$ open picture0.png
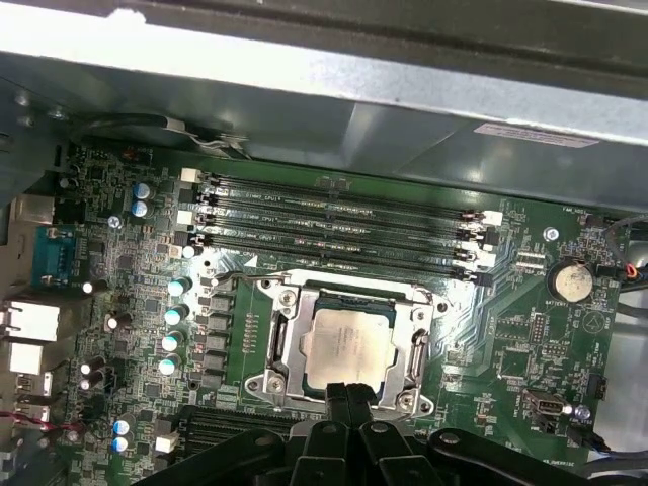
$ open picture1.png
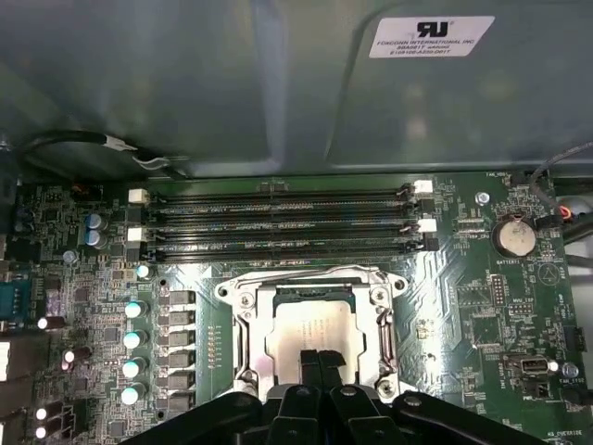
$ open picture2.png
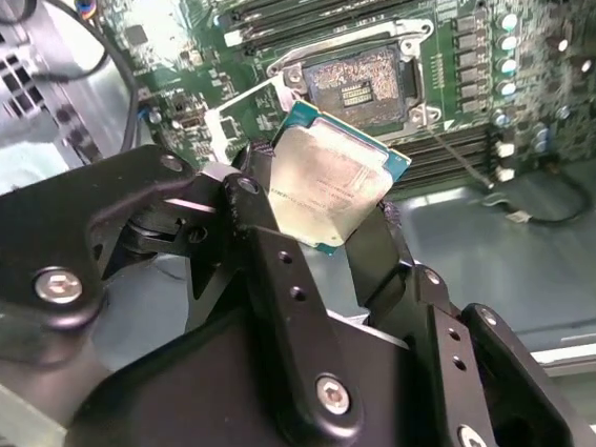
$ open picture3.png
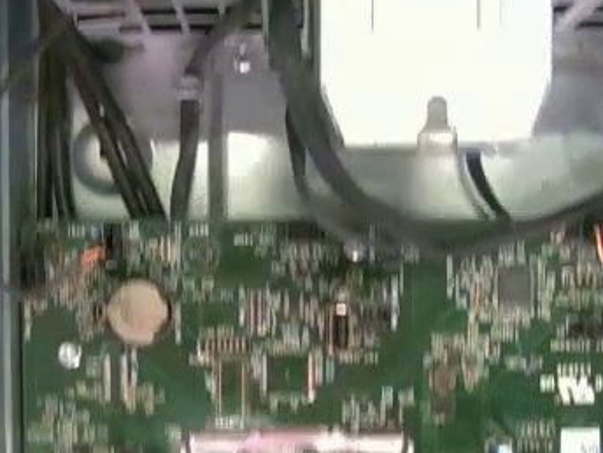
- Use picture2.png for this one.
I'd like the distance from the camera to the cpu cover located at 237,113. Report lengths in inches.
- 11.0 inches
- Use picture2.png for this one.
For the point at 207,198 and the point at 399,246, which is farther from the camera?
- the point at 399,246
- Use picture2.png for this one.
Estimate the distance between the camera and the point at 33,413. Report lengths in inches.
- 2.1 inches
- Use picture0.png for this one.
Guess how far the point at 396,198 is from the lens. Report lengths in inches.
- 8.2 inches
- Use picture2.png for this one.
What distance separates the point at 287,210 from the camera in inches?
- 6.0 inches
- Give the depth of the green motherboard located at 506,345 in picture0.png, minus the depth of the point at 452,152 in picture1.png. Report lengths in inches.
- 1.1 inches
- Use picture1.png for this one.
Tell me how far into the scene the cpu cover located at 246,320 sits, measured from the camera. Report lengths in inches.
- 7.5 inches
